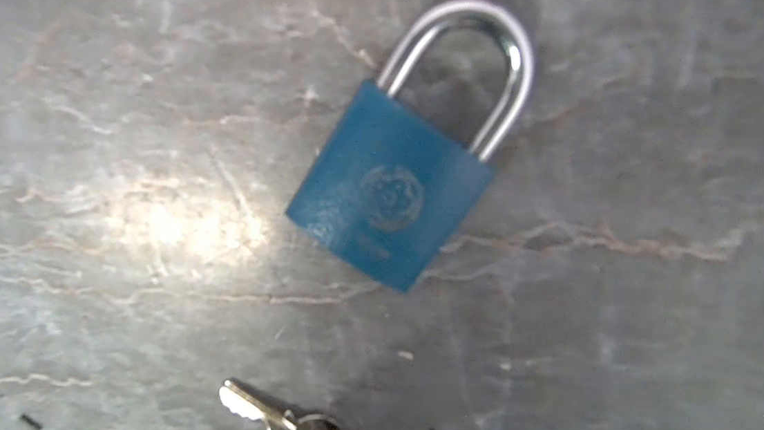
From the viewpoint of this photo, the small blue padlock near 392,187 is 71 millimeters away.
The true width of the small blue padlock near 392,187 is 23 millimeters.
